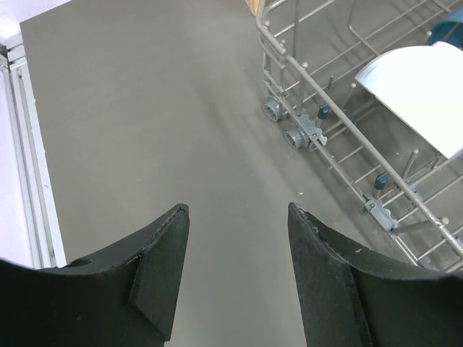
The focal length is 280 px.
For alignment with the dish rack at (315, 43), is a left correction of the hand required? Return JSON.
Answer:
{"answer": false}
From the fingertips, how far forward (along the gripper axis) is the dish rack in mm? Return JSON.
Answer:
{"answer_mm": 324}
